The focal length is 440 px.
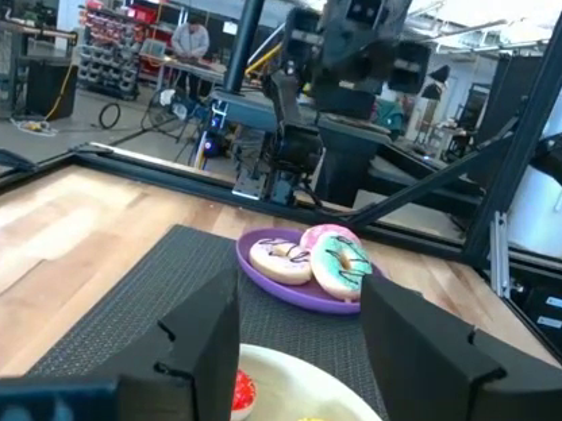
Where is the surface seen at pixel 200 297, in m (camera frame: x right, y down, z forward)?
(-0.016, 0.017, 0.087)

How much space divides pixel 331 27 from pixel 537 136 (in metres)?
0.42

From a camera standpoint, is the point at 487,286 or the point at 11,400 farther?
the point at 487,286

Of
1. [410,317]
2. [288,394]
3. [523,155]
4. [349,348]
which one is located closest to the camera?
[410,317]

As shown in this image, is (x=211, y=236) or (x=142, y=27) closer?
(x=211, y=236)

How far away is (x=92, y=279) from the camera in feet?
1.37

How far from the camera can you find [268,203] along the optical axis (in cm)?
75.0

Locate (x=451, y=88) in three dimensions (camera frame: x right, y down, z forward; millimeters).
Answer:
(1460, -1047, 3793)

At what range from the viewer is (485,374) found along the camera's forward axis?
6.2cm

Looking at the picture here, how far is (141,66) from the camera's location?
4.38 m

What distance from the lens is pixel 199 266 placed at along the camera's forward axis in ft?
1.63

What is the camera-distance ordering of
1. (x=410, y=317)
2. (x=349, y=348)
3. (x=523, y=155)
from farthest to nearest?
1. (x=523, y=155)
2. (x=349, y=348)
3. (x=410, y=317)

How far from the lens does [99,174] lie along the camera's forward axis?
2.384 feet

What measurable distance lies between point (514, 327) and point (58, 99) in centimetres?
391.4

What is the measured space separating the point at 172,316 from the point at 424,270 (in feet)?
2.18

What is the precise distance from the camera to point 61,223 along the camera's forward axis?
20.48 inches

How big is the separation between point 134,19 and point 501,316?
14.471ft

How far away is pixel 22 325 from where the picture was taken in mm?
326

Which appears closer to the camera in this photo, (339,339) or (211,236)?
(339,339)

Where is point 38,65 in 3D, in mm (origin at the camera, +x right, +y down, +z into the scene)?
(-1983, -1187, 3498)

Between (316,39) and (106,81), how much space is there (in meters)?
4.32

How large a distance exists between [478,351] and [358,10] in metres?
0.55

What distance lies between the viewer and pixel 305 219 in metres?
0.75
